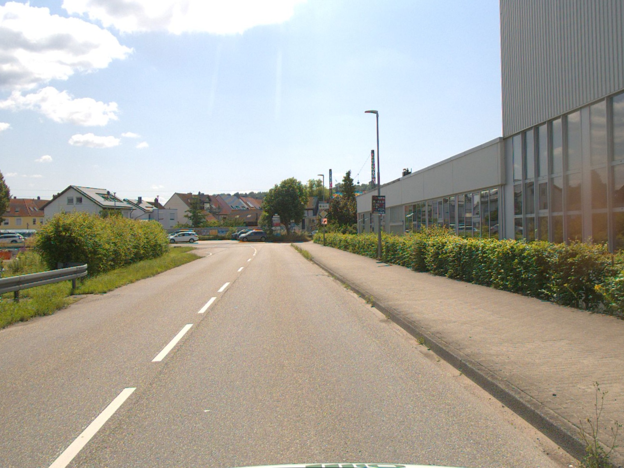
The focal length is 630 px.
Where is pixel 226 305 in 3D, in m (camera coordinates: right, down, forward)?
(-1.80, 1.44, 13.24)

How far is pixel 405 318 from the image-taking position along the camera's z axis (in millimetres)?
10366

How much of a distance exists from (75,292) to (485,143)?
1457 cm

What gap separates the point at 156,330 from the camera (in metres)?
10.0

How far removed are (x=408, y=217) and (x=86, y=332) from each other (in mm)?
27743

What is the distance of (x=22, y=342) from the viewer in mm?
9604

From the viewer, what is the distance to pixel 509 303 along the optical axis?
441 inches

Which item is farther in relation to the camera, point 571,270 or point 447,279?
point 447,279

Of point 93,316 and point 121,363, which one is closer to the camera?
point 121,363

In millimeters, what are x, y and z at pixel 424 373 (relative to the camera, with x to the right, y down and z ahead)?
(1232, 1456, 6867)

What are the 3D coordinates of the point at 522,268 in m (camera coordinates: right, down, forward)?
(4.24, 0.67, 12.60)

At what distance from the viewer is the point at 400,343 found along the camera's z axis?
867cm

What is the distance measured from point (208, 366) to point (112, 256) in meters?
20.4

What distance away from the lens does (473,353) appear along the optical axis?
718 cm

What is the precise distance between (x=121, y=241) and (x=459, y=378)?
23509mm

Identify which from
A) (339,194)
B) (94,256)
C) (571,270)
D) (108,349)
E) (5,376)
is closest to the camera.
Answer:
(5,376)

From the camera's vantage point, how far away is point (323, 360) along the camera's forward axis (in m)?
7.57

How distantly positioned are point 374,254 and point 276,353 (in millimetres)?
23792

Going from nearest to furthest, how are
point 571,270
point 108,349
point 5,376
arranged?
point 5,376 → point 108,349 → point 571,270

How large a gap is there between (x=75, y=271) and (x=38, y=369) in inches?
445

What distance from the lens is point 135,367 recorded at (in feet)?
23.9

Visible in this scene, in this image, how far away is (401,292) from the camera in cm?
1434
